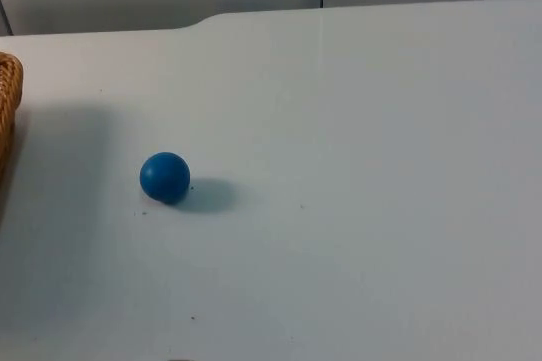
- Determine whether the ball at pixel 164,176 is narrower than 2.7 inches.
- yes
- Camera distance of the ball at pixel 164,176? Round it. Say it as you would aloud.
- twenty inches
